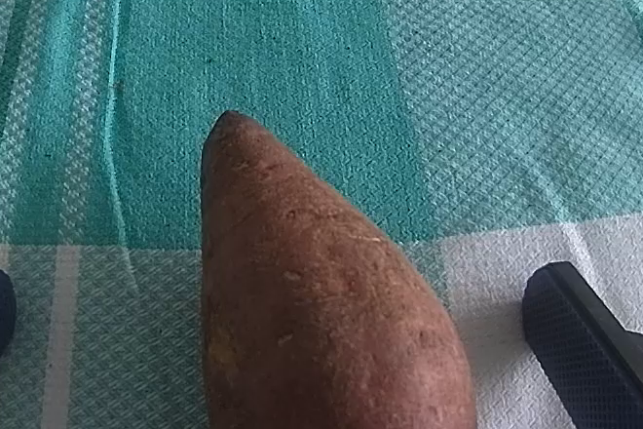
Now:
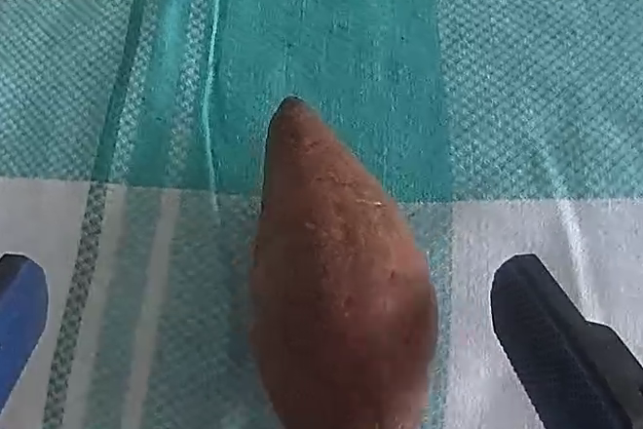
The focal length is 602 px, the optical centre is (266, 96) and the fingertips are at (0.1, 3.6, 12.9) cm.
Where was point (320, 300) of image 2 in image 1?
[331, 379]
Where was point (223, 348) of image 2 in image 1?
out of view
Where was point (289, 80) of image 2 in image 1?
[213, 102]
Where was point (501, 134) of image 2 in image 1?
[482, 152]
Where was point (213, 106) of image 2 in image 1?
[118, 137]
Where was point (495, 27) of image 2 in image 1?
[455, 34]
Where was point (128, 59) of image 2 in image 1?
[6, 83]
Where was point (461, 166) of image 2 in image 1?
[441, 194]
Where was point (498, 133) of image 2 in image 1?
[478, 151]
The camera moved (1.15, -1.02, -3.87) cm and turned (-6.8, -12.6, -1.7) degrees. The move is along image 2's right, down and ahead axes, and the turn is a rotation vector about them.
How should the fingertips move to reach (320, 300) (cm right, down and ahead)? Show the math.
Same point in image 1: (331, 379)
Lens distortion: significant, but it mostly cancels in the depth
Without the rotation = (331, 379) rotated by (6.8, 12.6, 1.7) degrees = (456, 310)
Parallax in x = 456 - 320 = 136 px
Pixels from centre = 456 - 266 = 190 px
Depth = (focal length * move right - pixels from centre * move ahead) / parallax = (602 * 1.15 - 190 * (-3.87)) / 136 = (692.3 - (-735.3)) / 136 = 1427.6 / 136 = 10.5 cm
Right of the camera: about 1.0 cm
Down from the camera: about 3.7 cm
From the fingertips = (right, down, depth) - fingertips = (1.0, 3.7, 10.5) - (0.1, 3.6, 12.9) = (0.9, 0.1, -2.4) cm
Between the fingers? yes
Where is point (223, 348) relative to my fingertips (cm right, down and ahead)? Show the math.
Same point in image 1: out of view, so can't triangulate
Depth by eye: about 13.8 cm
Right of the camera: about -1.0 cm
Down from the camera: about 6.2 cm
From the fingertips = (right, down, depth) - fingertips = (-1.0, 6.2, 13.8) - (0.1, 3.6, 12.9) = (-1.1, 2.6, 0.9) cm
Between the fingers? no
